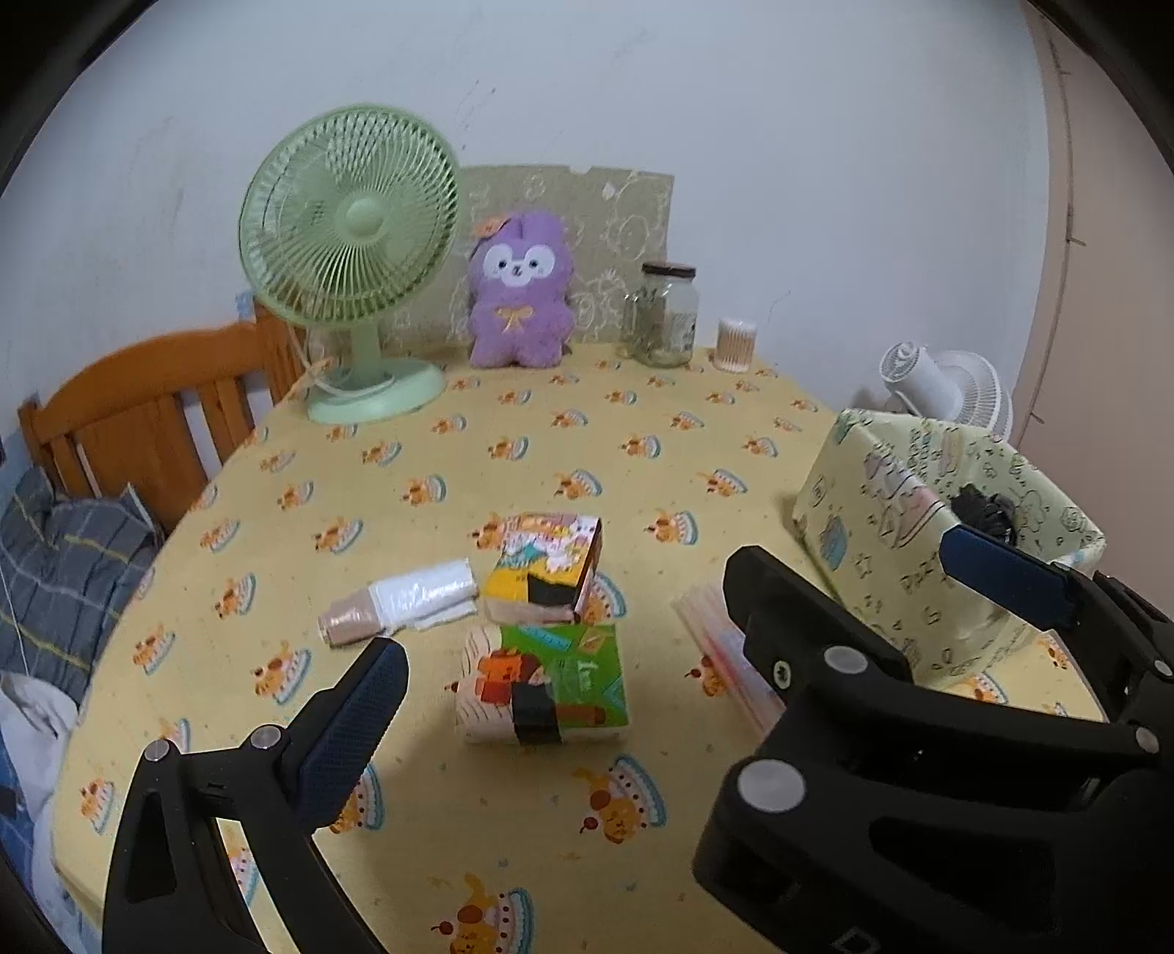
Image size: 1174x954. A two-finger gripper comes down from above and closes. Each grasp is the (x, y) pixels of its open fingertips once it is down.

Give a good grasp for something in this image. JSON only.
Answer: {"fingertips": [[451, 692], [631, 691]]}

